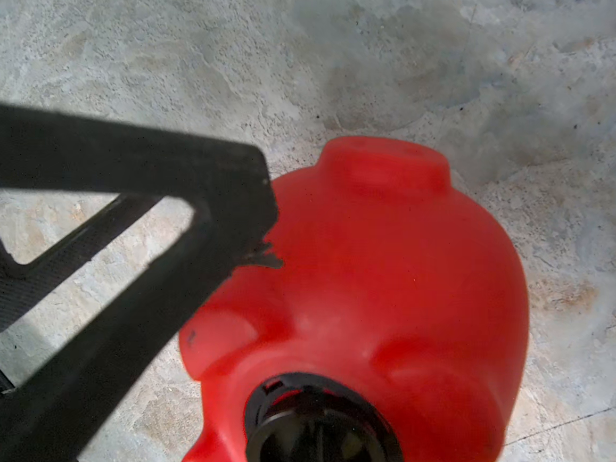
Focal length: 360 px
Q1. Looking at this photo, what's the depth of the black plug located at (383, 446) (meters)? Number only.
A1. 0.080

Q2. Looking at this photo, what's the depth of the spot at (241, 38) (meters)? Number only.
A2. 0.198

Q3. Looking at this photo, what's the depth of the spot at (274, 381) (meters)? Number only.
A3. 0.086

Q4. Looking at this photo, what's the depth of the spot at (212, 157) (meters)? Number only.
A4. 0.062

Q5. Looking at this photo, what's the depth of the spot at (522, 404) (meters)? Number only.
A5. 0.163

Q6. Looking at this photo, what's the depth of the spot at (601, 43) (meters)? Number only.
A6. 0.149

